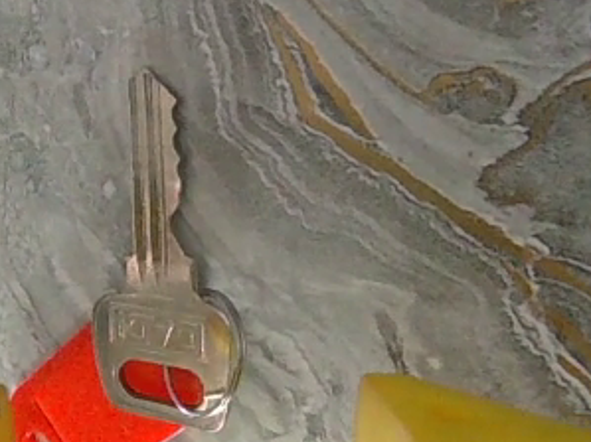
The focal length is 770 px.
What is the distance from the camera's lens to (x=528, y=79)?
0.090 m

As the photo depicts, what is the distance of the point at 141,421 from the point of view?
0.124 m

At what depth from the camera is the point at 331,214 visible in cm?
10.5

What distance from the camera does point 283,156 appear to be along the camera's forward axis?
4.13 inches

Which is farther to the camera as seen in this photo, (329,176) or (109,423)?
(109,423)

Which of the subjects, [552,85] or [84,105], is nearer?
[552,85]

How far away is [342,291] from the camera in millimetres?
108

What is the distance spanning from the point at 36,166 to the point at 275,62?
0.048 meters

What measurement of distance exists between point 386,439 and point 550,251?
2.9 cm

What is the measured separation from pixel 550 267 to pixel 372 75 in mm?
30

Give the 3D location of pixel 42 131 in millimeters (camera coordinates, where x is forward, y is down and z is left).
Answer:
(121, -14, 41)

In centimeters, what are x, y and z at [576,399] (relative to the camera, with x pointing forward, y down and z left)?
(10.0, 2.1, -3.2)

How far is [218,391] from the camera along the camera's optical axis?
0.113 meters

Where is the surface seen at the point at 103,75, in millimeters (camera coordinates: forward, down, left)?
(113, -22, 29)

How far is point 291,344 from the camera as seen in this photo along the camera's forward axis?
4.46 inches

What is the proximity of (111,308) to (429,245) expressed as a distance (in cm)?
5.0

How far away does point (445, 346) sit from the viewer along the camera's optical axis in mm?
104

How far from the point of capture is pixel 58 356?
0.128 meters

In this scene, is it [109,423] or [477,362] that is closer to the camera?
[477,362]
